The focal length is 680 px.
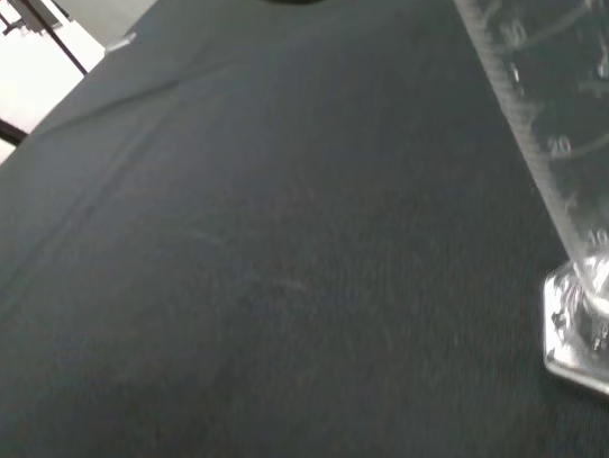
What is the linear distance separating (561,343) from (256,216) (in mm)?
194

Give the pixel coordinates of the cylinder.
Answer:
(570, 141)

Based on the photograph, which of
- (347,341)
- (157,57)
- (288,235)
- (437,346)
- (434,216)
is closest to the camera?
(437,346)

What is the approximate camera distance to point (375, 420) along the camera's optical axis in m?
0.223

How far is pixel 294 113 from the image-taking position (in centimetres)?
43.0

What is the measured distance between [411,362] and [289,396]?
50 millimetres

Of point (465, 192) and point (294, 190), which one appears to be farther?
point (294, 190)

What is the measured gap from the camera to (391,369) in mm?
235

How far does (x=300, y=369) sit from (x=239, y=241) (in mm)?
110

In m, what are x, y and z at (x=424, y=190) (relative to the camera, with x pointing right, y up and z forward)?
(0.052, 0.017, 0.298)

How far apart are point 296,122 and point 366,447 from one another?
0.805 feet

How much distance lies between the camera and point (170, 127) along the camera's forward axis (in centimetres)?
53.3

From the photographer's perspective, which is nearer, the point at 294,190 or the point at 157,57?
the point at 294,190

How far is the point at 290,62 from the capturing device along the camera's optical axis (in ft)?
1.633

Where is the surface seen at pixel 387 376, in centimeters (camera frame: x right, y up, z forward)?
(2.8, -5.1, 23.4)

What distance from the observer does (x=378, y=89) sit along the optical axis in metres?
0.393

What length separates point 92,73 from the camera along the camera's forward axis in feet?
2.651

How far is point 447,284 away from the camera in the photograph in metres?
0.250
